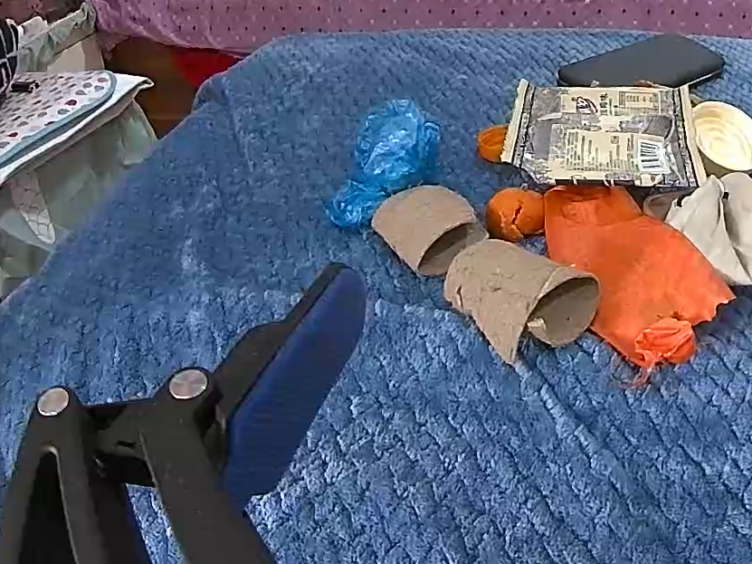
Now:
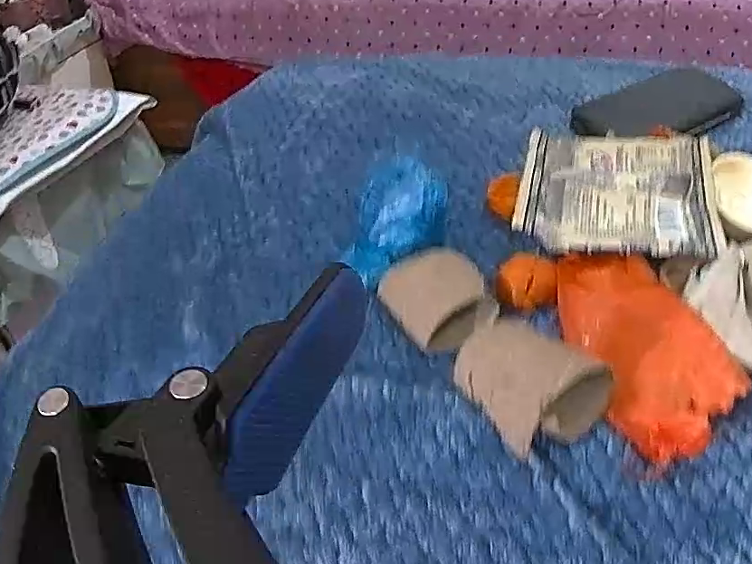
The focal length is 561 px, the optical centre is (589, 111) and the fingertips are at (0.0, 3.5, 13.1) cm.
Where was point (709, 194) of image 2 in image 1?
[689, 134]
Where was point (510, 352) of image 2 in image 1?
[499, 268]
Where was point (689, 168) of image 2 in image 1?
[670, 112]
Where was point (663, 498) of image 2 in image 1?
[650, 406]
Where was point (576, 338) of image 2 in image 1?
[563, 259]
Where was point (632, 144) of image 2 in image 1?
[615, 91]
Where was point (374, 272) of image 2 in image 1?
[368, 205]
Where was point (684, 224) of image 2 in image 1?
[666, 159]
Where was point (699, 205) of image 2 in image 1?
[680, 143]
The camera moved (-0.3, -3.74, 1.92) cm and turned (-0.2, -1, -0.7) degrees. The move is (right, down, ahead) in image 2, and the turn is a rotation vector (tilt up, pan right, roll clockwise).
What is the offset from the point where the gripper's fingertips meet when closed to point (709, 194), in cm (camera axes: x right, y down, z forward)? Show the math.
In image 1: (689, 134)
Lens distortion: small
With the camera's turn undone = (689, 134) rotated by (0.2, 1, 0.7) degrees = (699, 133)
Disparity in y = 133 - 194 = -61 px
Pixels from centre = 133 - 111 = 22 px
Depth = (focal length * move down - pixels from centre * move ahead) / disparity = (561 * (-3.74) - 22 * 1.92) / (-61) = (-2098.14 - 42.24) / (-61) = -2140.38 / (-61) = 35.1 cm
Right of the camera ≈ 7.7 cm
Down from the camera ≈ 5.3 cm
Offset = (right, down, depth) - fingertips = (7.7, 5.3, 35.1) - (0.0, 3.5, 13.1) = (7.7, 1.8, 22.0) cm
Would the fingertips close on that exact spot? no
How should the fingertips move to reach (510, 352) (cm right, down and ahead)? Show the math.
In image 1: (499, 268)
Lens distortion: too large to triangulate
Depth ≈ 22.7 cm
Right of the camera ≈ -3.4 cm
Down from the camera ≈ 10.5 cm
Offset = (right, down, depth) - fingertips = (-3.4, 10.5, 22.7) - (0.0, 3.5, 13.1) = (-3.4, 7.0, 9.6) cm
Would the fingertips close on that exact spot? no
